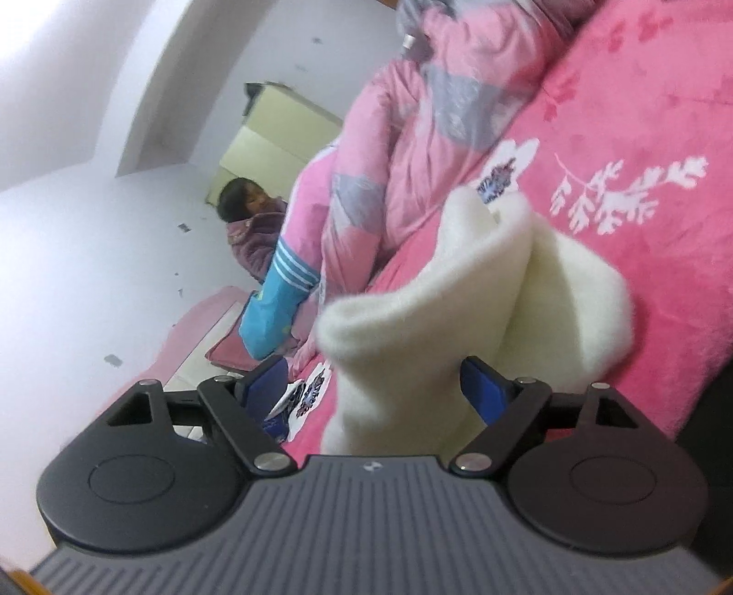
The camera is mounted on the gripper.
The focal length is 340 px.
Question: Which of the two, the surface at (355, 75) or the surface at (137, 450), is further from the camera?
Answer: Of the two, the surface at (355, 75) and the surface at (137, 450), the farther is the surface at (355, 75).

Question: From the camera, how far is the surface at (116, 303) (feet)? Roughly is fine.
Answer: From the lens, the surface at (116, 303) is about 4 feet away.

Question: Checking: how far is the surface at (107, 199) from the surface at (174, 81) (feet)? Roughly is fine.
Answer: The actual distance between the surface at (107, 199) and the surface at (174, 81) is close to 4 feet.

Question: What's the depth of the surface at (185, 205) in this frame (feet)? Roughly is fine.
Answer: In this image, the depth of the surface at (185, 205) is roughly 7 feet.

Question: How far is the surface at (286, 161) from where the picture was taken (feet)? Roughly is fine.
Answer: The distance between the lens and the surface at (286, 161) is 7 feet.

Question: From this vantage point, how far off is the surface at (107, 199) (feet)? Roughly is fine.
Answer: Measured from the camera, the surface at (107, 199) is 6 feet away.

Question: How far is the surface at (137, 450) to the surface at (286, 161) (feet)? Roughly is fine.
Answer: The vector from the surface at (137, 450) to the surface at (286, 161) has a length of 8 feet.

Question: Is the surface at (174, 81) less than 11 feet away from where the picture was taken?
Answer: yes

